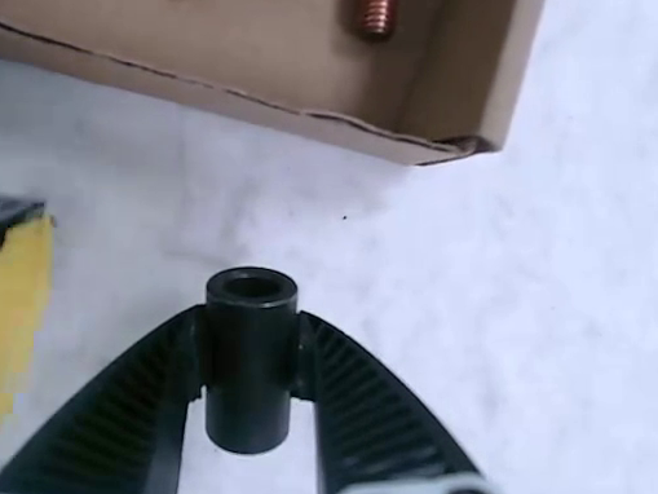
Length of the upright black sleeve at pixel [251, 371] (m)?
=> 0.042
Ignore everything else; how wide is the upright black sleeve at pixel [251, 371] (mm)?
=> 21
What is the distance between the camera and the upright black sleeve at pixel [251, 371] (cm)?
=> 12.4
